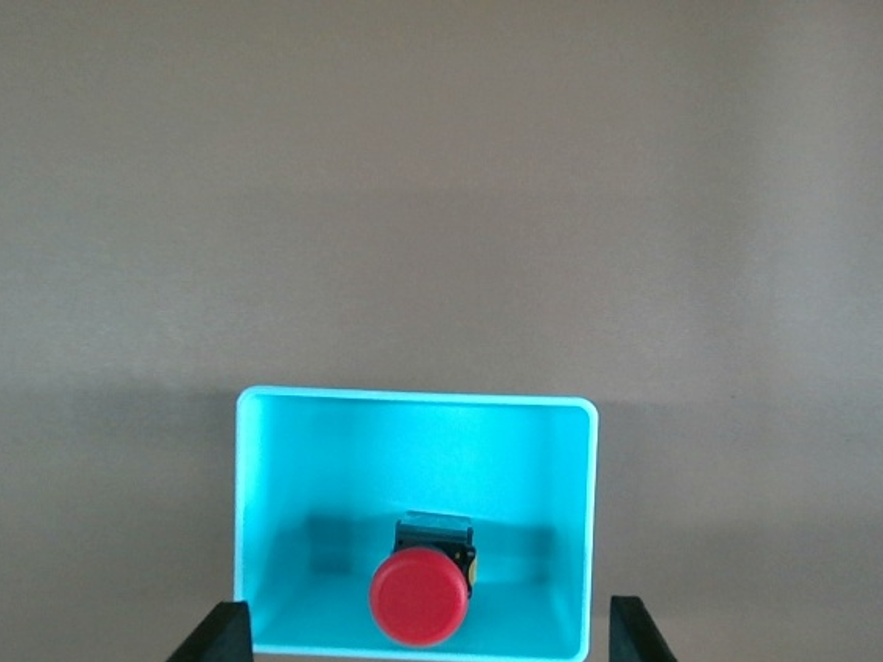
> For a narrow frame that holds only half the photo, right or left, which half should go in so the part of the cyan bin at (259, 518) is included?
left
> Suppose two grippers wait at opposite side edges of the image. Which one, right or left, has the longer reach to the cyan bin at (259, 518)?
right
